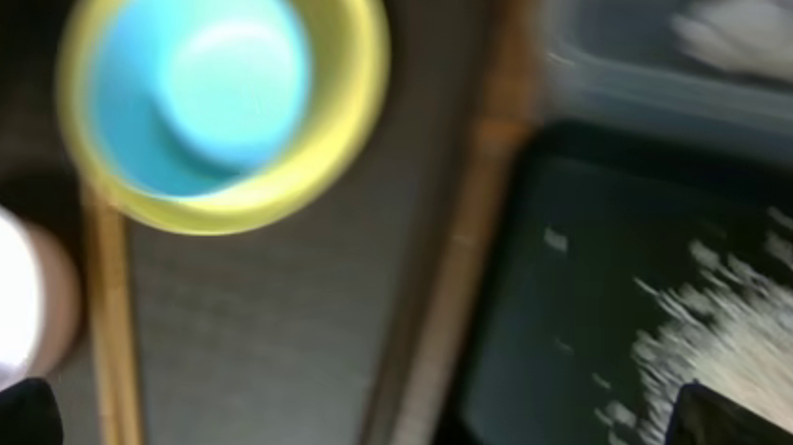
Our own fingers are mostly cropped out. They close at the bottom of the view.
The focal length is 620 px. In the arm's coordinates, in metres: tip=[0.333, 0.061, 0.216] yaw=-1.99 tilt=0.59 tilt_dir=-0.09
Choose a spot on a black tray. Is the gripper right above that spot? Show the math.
Black tray: at (634, 194)
Spot straight below the gripper: (453, 335)
Error right in the picture ≈ 0.089 m
Error up in the picture ≈ 0.069 m
Picture right, in the arm's axes = (cos(yaw), sin(yaw)) = (cos(-1.99), sin(-1.99)) = (-0.407, -0.913)
Picture up, in the arm's axes = (-sin(yaw), cos(yaw)) = (0.913, -0.407)
Move = error right × picture right + error up × picture up = 0.089 × (-0.407, -0.913) + 0.069 × (0.913, -0.407) = (0.027, -0.109) m
Goal = tip + move = (0.333, 0.061) + (0.027, -0.109) = (0.360, -0.048) m
Distance to move = √(0.027² + (-0.109)²) = 0.112 m
Lined up (within 0.02 m)? 0.112 ≥ 0.02, so no
